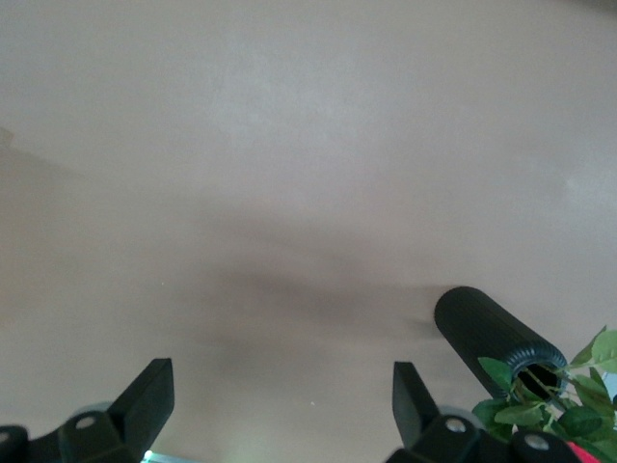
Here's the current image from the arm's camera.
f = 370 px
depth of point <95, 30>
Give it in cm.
Around 49.8 cm.

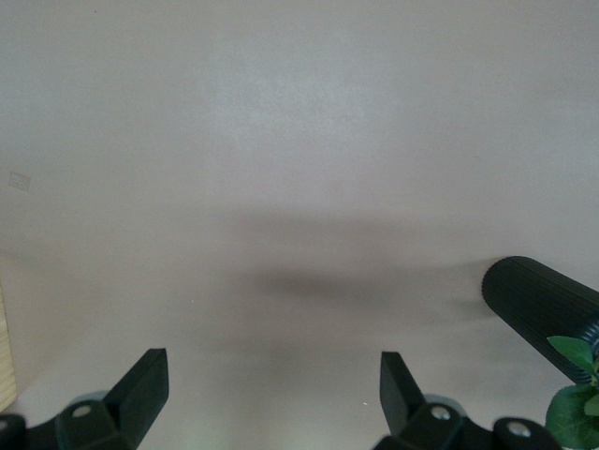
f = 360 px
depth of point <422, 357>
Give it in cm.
Around 56.3 cm.

